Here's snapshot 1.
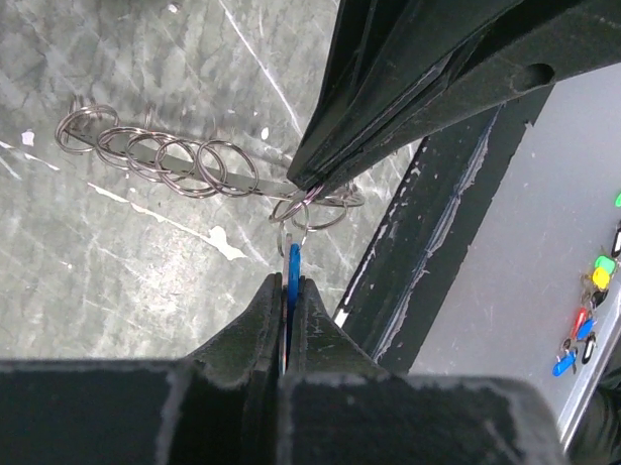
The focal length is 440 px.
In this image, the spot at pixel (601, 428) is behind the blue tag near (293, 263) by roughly 28.9 inches.
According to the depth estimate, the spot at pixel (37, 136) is 9.4 inches from the camera.
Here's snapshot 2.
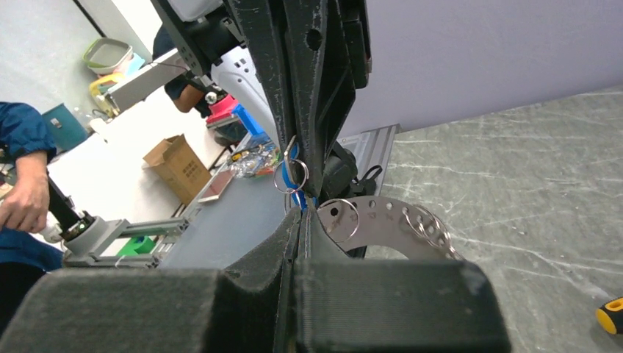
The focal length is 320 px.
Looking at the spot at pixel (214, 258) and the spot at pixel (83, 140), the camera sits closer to the spot at pixel (214, 258).
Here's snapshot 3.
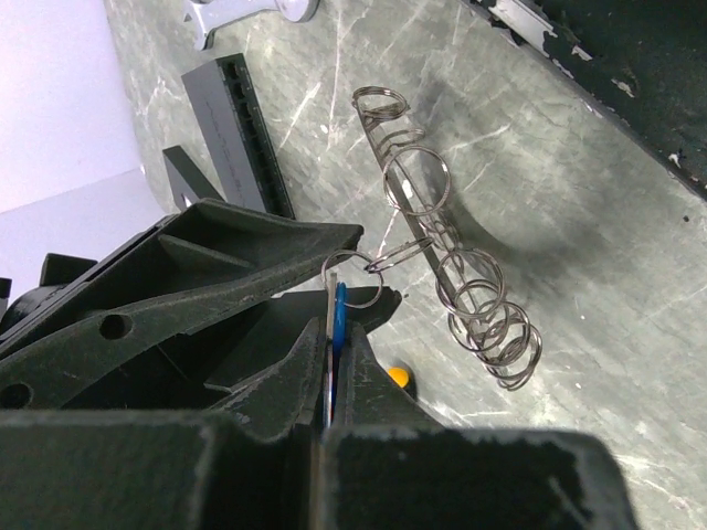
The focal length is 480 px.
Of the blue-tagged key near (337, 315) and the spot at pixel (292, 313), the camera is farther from the spot at pixel (292, 313).
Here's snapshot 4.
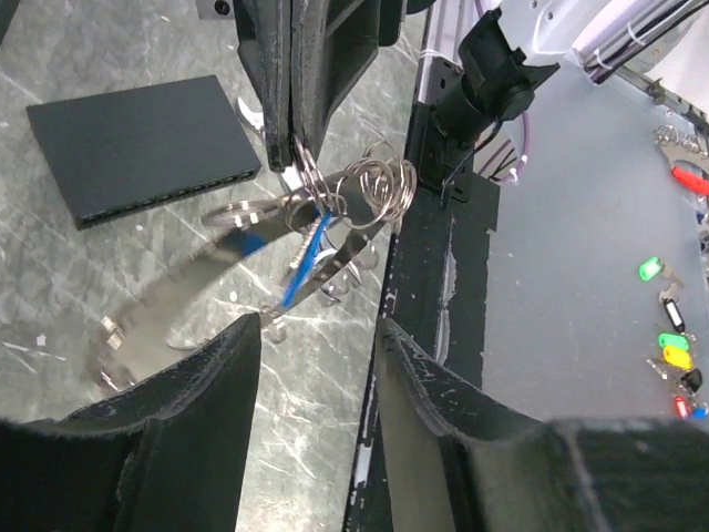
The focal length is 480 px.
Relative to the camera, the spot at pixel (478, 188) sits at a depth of 22.3 inches.
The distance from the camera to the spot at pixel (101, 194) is 14.2 inches.
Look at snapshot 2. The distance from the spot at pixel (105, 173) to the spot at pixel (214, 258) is 86.1 inches.
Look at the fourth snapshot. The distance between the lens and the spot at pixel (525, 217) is 23.1 inches.
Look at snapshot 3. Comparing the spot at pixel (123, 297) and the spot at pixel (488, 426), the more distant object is the spot at pixel (488, 426).
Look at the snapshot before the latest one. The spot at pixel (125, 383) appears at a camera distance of 6.7 inches.
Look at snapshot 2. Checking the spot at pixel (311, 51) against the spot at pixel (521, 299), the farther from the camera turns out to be the spot at pixel (521, 299).
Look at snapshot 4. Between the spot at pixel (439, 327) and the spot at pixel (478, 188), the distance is 7.4 inches.
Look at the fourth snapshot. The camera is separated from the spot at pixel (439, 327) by 18.7 inches.
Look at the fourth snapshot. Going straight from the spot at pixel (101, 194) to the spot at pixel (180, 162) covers 2.7 inches.
